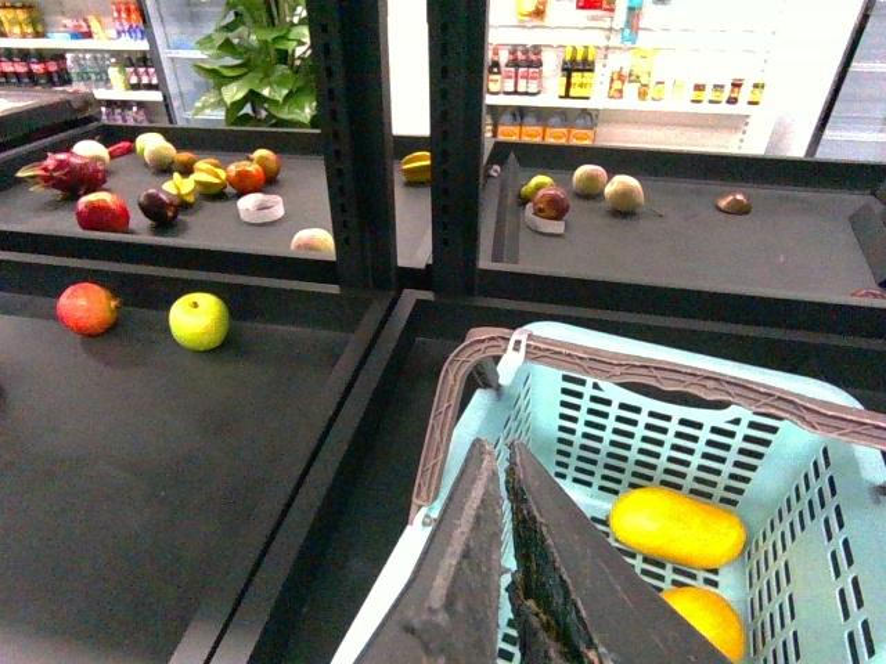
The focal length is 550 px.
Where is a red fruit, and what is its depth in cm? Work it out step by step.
Pixel: (87, 307)
Edge pixels: (75, 334), (99, 285)
Span in pixels = √((99 − 75)² + (334 − 285)²) = 55 px
True span ≈ 8.1 cm
Distance = focal length × true span ÷ span in pixels = 550 × 8.1 ÷ 55 = 81.0 cm
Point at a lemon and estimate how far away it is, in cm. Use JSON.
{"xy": [706, 619], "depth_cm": 42.9}
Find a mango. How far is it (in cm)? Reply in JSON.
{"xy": [679, 524], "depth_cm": 49.9}
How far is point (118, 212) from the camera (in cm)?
111.7
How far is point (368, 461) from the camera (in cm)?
62.6
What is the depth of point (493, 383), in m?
0.422
